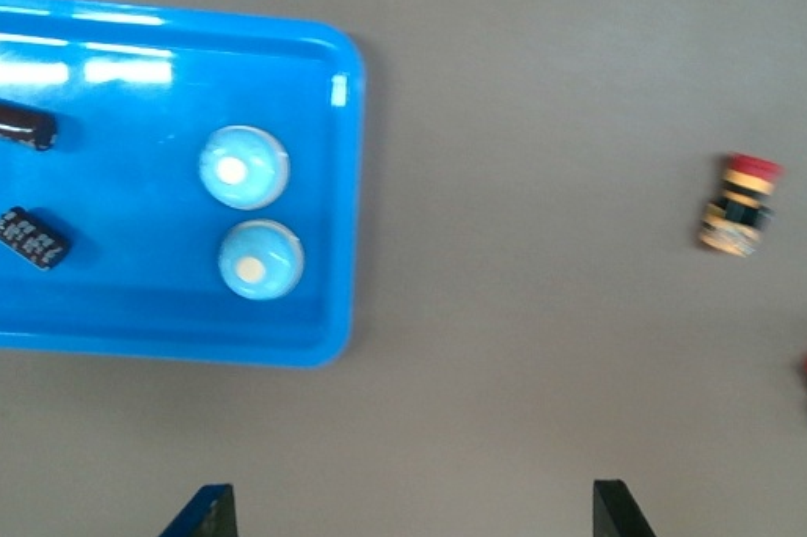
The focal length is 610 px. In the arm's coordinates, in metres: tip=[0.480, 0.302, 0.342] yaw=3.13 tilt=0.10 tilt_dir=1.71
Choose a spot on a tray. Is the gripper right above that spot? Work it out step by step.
Tray: pixel (138, 82)
Going straight down, the gripper lands at: (430, 255)
Offset right in the picture ≈ -0.223 m
Offset up in the picture ≈ 0.141 m
Picture right, in the arm's axes = (cos(yaw), sin(yaw)) = (cos(3.13), sin(3.13)) = (-1.000, 0.012)
Picture up, in the arm's axes = (-sin(yaw), cos(yaw)) = (-0.012, -1.000)
Move = offset right * picture right + offset up * picture up = -0.223 * (-1.000, 0.012) + 0.141 * (-0.012, -1.000) = (0.221, -0.144) m
Goal = tip + move = (0.480, 0.302) + (0.221, -0.144) = (0.701, 0.158) m
Distance to move = sqrt(0.221^2 + (-0.144)^2) = 0.264 m
Lined up (within 0.02 m)? 0.264 >= 0.02, so no
